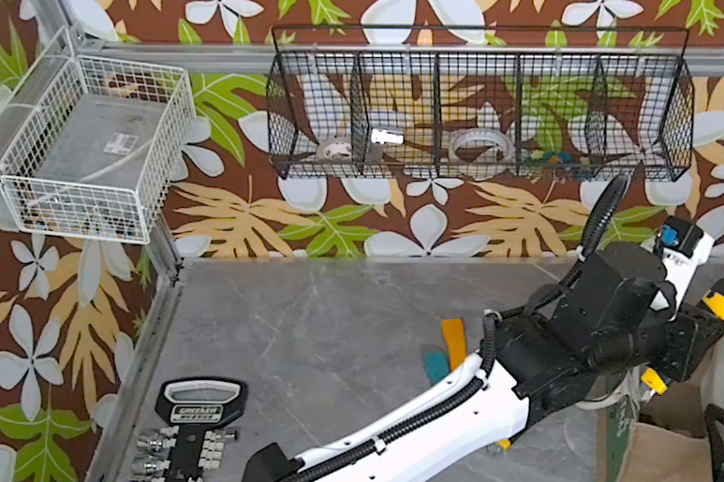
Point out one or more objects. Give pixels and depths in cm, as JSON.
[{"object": "black wire basket", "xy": [536, 101], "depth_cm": 97.9}, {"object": "socket set rail", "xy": [189, 411], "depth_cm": 101.3}]
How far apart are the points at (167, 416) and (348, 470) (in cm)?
63.2
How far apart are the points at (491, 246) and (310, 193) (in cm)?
33.3
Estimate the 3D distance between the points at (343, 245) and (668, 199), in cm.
57.7
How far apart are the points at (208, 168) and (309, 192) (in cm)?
16.3
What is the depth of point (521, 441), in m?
1.009
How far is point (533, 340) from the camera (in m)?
0.572
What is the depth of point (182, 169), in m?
1.109
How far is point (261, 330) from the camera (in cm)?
113.1
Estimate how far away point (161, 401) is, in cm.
102.3
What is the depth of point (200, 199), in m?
1.158
